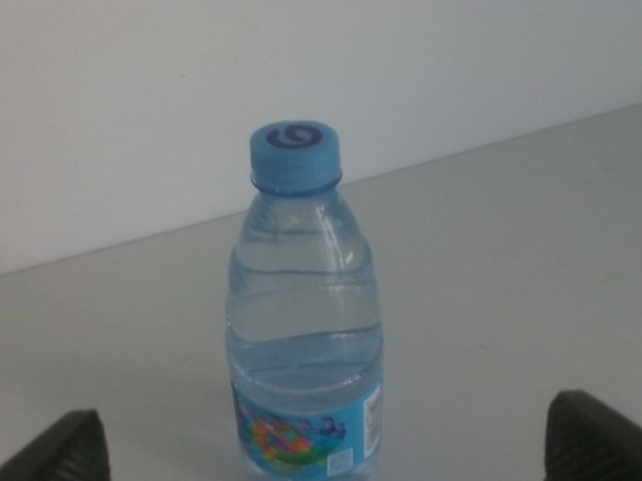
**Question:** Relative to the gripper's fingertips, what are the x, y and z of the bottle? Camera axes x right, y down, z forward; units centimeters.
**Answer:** [0.3, 3.8, 16.7]

